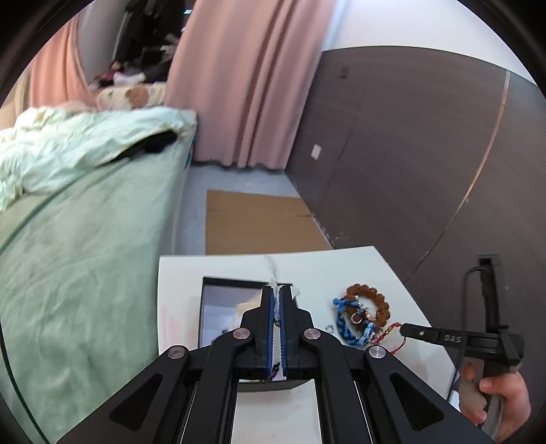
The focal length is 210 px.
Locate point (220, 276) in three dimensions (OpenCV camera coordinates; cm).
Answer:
(-7.8, 5.5, 29.1)

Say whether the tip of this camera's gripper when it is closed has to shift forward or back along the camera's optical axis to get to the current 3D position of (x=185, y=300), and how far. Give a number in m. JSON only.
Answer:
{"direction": "forward", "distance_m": 0.113}

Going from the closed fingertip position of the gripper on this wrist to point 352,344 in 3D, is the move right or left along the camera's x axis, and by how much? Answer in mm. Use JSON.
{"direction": "right", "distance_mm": 107}

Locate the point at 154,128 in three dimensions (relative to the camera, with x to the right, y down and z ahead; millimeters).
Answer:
(-394, -357, 540)

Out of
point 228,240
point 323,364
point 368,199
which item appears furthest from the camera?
point 228,240

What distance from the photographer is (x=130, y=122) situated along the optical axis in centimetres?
51.3

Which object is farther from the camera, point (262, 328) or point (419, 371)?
point (419, 371)

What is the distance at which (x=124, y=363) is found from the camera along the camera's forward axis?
155 millimetres

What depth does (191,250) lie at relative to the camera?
88.6 cm

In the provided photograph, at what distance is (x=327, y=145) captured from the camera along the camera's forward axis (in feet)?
3.950

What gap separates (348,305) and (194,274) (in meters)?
0.225

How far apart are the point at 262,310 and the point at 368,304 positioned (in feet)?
0.935

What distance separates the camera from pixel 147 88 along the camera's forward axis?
3.412ft

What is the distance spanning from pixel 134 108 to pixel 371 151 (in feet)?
5.360

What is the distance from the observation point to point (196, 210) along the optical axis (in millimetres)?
1108

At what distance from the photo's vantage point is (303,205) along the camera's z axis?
4.731 ft

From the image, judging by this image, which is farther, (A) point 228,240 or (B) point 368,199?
(A) point 228,240

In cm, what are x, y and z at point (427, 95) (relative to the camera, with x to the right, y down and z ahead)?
(60.3, -56.1, 51.6)

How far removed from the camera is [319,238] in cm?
119.2

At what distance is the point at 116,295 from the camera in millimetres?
210

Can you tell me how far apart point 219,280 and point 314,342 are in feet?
0.544

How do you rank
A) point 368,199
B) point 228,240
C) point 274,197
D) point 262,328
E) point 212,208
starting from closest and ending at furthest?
point 262,328, point 368,199, point 228,240, point 212,208, point 274,197

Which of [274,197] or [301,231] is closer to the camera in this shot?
[301,231]

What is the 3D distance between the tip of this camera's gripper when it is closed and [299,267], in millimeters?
220

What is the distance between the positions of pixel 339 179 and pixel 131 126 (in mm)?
1025

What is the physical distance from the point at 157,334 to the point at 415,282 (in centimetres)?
79.7

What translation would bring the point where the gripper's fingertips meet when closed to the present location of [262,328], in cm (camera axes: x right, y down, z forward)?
(-0.5, 0.4, -4.7)
